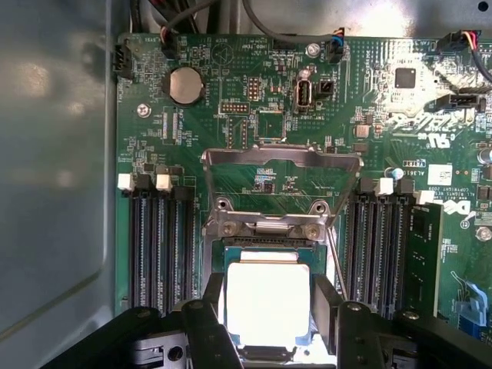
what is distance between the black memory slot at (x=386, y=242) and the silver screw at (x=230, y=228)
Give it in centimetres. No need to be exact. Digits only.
9

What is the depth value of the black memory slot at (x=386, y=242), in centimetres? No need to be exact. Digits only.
17

